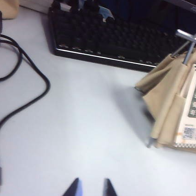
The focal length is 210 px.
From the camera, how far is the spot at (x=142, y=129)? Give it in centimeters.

31.5 cm, roughly.

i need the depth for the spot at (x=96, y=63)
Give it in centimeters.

It's roughly 39.9 cm from the lens.

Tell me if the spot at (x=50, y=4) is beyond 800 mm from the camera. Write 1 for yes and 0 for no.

0

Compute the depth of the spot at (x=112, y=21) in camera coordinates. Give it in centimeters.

Looks like 47.0 cm.

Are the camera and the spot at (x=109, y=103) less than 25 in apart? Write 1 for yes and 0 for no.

1

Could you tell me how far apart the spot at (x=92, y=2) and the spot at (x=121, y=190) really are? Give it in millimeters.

My estimate is 412 mm.

